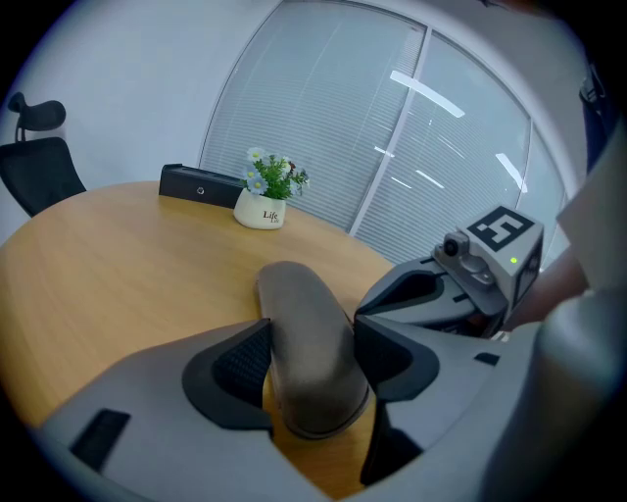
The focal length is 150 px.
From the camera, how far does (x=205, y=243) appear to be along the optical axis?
0.212 meters

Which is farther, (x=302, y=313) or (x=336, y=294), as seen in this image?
(x=336, y=294)

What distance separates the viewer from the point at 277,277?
0.384 ft

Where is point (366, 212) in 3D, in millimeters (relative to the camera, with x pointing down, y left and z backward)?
(-199, -292, -760)

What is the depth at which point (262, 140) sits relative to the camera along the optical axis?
721 mm

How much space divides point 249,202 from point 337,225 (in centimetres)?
58.8

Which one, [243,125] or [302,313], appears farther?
[243,125]

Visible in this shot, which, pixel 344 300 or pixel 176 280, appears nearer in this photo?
pixel 176 280

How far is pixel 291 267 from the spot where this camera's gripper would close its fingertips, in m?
0.048

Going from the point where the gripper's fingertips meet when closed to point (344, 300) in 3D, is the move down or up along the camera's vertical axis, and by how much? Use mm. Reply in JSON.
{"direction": "down", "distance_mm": 29}

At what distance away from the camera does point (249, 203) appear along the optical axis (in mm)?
307

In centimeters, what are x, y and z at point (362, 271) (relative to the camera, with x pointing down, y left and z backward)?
(5.5, -12.6, -35.8)

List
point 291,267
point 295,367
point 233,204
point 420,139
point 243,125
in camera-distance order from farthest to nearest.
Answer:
point 243,125 → point 420,139 → point 233,204 → point 291,267 → point 295,367

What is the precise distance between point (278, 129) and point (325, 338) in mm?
966

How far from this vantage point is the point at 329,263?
12.87 inches

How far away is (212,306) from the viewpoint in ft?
0.430

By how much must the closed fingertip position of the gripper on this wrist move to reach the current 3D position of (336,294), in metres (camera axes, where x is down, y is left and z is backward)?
(0.020, -0.030, -0.122)

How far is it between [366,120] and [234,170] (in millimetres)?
818

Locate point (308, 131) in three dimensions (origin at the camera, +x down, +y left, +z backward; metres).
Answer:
(-0.629, 0.025, -0.672)

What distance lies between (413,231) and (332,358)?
890 millimetres

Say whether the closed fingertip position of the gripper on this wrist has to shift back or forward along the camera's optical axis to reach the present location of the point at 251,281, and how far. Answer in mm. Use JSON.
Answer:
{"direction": "forward", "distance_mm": 76}

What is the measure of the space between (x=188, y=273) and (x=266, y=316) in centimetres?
13.2

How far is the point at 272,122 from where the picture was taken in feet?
2.215

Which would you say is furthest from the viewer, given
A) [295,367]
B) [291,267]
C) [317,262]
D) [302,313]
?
[317,262]

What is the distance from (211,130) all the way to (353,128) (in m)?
0.925

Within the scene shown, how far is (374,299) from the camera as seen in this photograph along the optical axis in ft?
0.440

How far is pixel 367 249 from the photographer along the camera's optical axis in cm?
58.1
